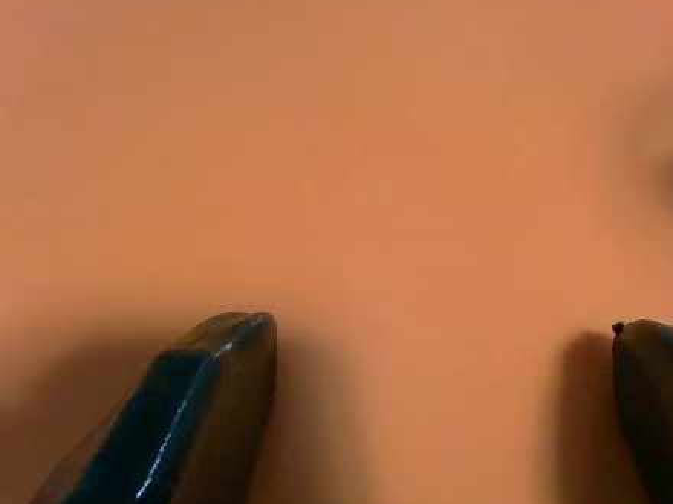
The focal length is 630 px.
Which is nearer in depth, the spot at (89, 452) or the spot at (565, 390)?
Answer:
the spot at (89, 452)
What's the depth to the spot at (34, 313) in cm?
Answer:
11.2 cm
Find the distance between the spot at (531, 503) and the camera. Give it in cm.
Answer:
8.5 cm
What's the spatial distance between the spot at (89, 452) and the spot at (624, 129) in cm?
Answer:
12.3 cm
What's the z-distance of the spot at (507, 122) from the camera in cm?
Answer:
13.6 cm
